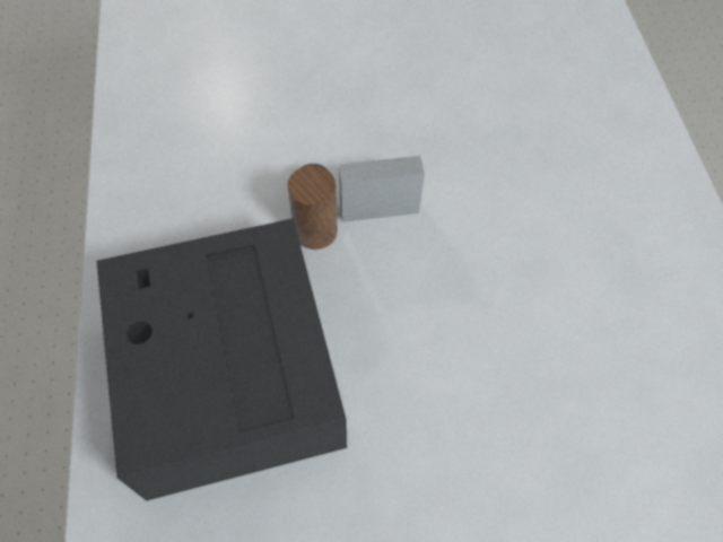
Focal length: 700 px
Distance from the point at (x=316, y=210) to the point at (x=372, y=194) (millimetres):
61 millimeters
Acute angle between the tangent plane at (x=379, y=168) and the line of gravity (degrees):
90 deg
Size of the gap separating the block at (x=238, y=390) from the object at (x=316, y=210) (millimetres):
17 millimeters
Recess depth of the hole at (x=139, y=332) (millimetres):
19 millimeters
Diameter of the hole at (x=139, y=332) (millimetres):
19 millimeters
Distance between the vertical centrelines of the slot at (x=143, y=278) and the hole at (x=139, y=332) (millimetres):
45 millimeters
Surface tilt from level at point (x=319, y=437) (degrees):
90 deg
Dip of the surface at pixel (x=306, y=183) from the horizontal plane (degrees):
0 deg
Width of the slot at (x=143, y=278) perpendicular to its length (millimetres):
9 millimeters
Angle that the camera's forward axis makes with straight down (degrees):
30 deg
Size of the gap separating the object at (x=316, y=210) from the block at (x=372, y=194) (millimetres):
6 millimeters
